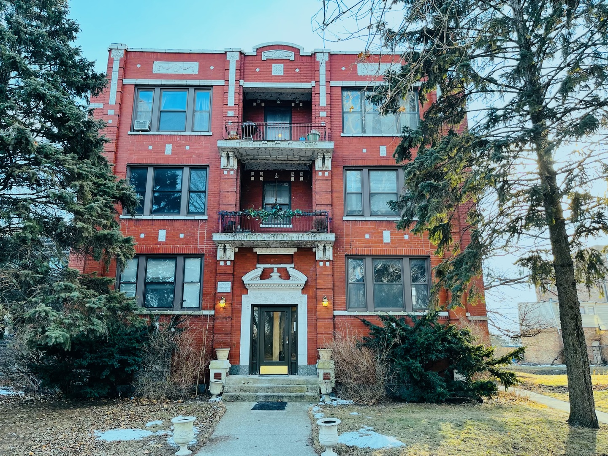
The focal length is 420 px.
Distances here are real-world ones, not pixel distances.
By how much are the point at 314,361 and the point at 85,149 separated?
909cm

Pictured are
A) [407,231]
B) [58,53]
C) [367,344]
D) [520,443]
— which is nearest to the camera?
[520,443]

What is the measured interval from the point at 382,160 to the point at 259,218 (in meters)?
4.95

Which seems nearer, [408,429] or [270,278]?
[408,429]

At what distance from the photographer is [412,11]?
16.0ft

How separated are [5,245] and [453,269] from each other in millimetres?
9676

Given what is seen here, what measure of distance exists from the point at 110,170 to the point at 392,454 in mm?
9267

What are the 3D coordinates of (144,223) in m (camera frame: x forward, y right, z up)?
(14.73, -5.55, 0.15)

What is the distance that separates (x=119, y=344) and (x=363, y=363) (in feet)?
22.1

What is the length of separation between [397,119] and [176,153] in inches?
327

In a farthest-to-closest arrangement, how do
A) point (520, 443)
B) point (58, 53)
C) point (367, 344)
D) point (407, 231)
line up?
point (407, 231)
point (367, 344)
point (58, 53)
point (520, 443)

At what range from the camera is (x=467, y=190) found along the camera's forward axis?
29.0 feet

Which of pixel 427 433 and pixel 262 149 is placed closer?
pixel 427 433

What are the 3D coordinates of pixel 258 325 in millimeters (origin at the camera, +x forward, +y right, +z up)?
(14359, -1538, -3312)

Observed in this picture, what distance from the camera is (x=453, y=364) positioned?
12524 millimetres

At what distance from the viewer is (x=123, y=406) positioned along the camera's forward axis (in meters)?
10.7

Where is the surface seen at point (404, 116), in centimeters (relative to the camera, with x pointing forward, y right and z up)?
(1613, 382, 423)

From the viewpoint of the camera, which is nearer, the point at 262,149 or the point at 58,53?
the point at 58,53

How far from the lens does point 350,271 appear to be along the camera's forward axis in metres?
14.7

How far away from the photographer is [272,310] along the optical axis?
14.5 meters

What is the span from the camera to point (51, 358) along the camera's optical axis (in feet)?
37.8

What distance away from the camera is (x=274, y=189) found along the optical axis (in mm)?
16219

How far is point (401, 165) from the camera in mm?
15313
